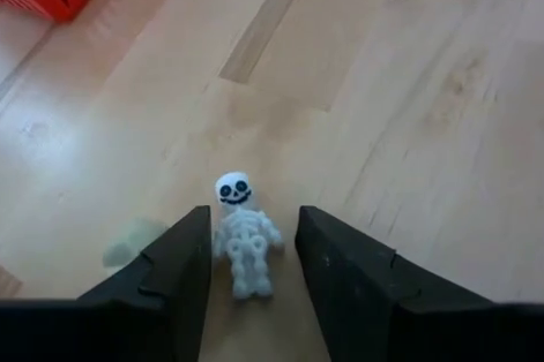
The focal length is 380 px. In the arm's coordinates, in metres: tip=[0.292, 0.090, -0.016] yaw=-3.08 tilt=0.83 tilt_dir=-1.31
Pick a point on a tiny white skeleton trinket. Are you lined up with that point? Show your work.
Tiny white skeleton trinket: pixel (244, 243)
Going straight down, the gripper lands at: (258, 222)
Offset right in the image ≈ -0.002 m
Offset up in the image ≈ -0.008 m
Image right, in the arm's axes = (cos(yaw), sin(yaw)) = (cos(-3.08), sin(-3.08)) = (-0.998, -0.062)
Image up, in the arm's axes = (-sin(yaw), cos(yaw)) = (0.062, -0.998)
Move = offset right × image right + offset up × image up = -0.002 × (-0.998, -0.062) + (-0.008) × (0.062, -0.998) = (0.002, 0.008) m
Target = tip + move = (0.292, 0.090) + (0.002, 0.008) = (0.294, 0.098) m
Length of the move = √(0.002² + 0.008²) = 0.008 m
Lined up (within 0.02 m)? 0.008 < 0.02, so yes
